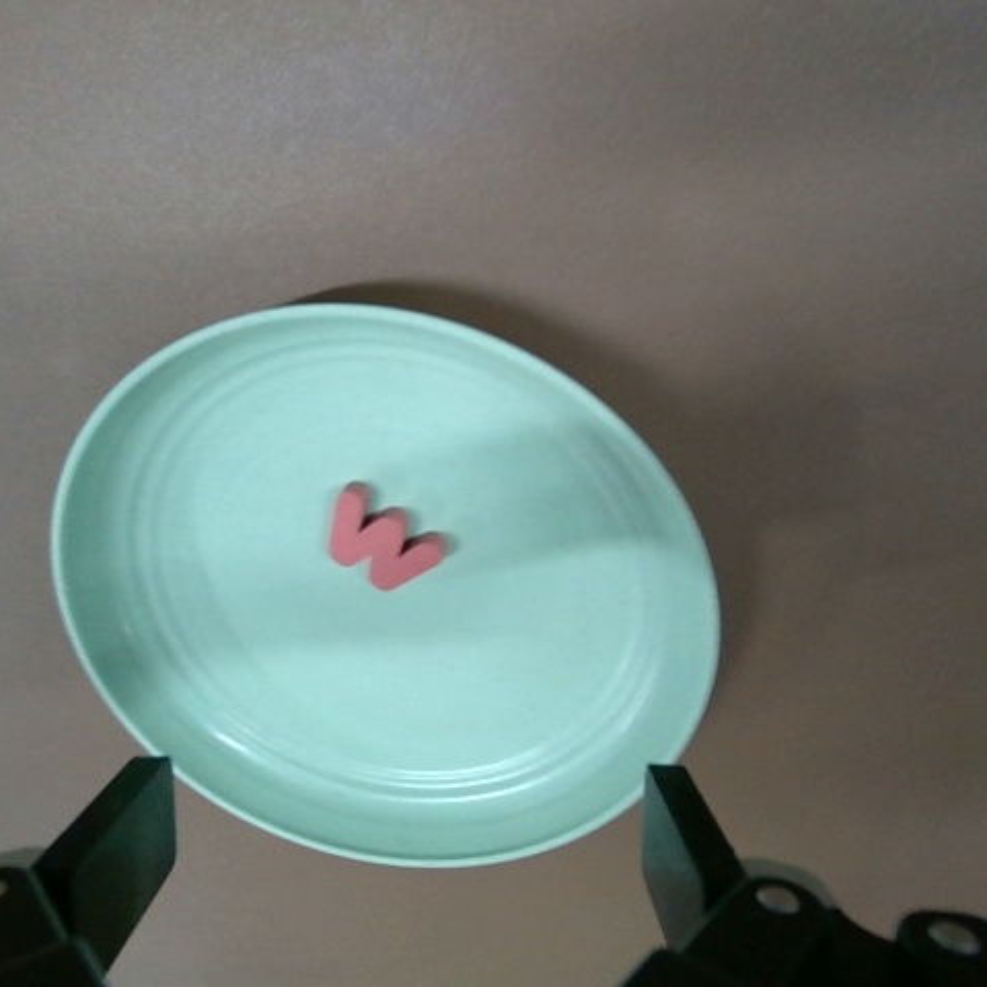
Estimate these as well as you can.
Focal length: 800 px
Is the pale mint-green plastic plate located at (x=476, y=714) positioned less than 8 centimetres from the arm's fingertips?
No

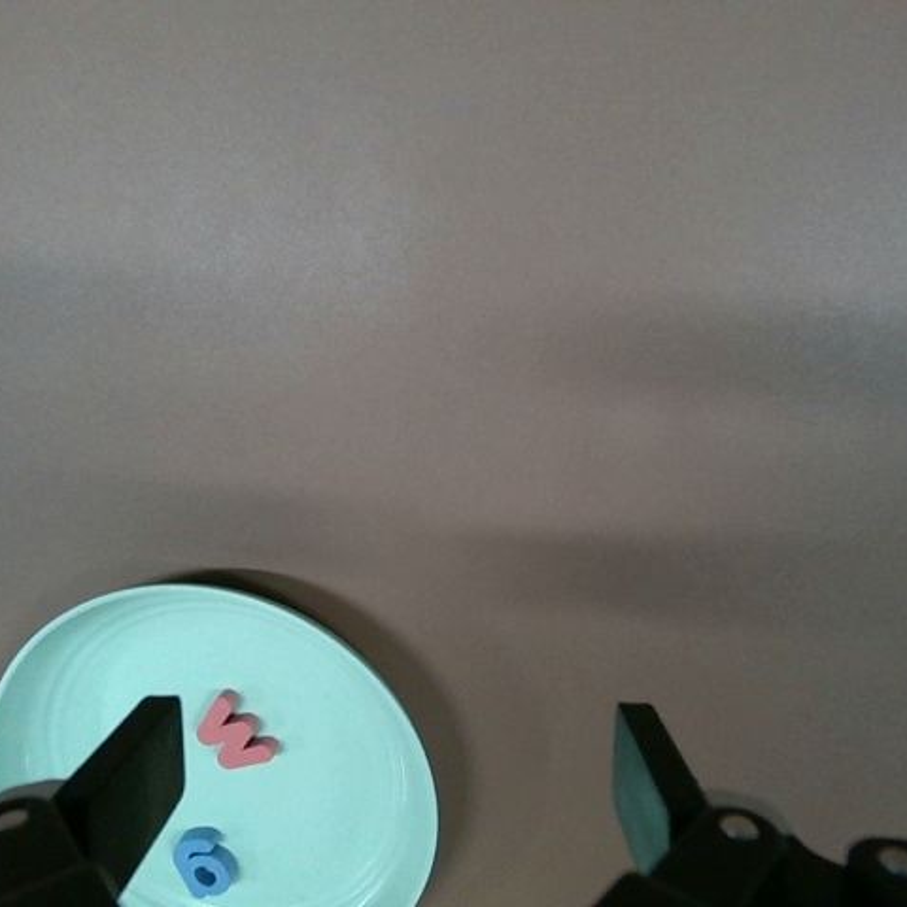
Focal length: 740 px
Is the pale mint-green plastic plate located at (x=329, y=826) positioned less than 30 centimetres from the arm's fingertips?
Yes

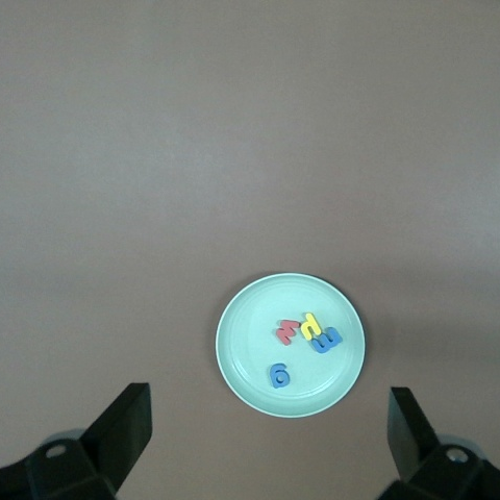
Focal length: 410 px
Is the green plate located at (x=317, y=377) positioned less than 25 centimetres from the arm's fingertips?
No

